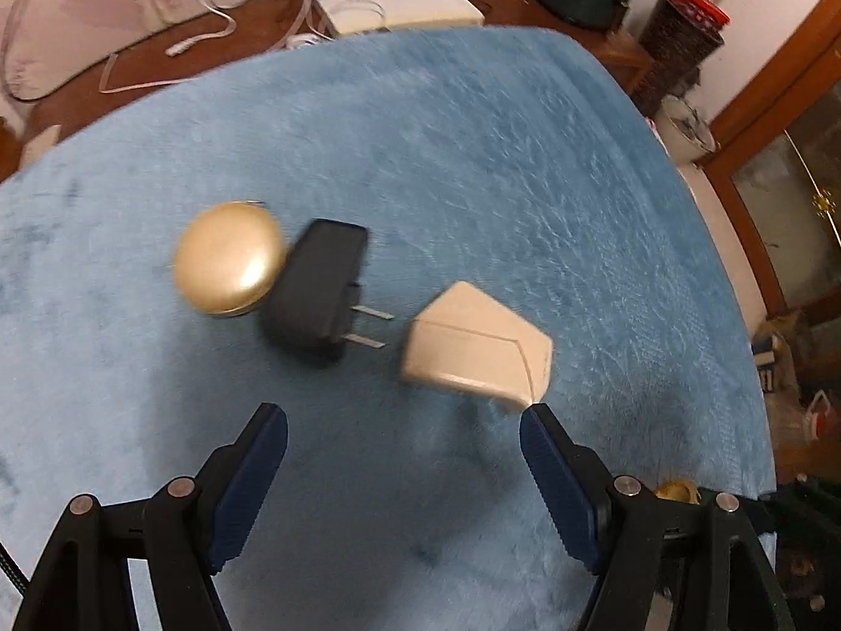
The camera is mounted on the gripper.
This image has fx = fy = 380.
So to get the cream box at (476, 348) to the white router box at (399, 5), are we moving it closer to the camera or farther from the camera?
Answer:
farther
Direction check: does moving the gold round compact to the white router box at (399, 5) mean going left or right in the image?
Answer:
right
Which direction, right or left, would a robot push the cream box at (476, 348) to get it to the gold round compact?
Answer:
left
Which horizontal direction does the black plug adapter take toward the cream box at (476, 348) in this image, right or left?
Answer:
right
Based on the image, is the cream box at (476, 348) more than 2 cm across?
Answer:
yes
